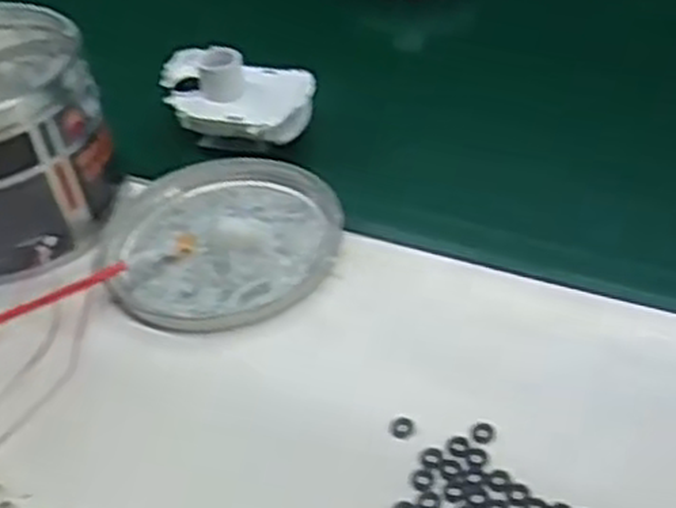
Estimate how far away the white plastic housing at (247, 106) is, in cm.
56.5
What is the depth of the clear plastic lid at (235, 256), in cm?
49.3
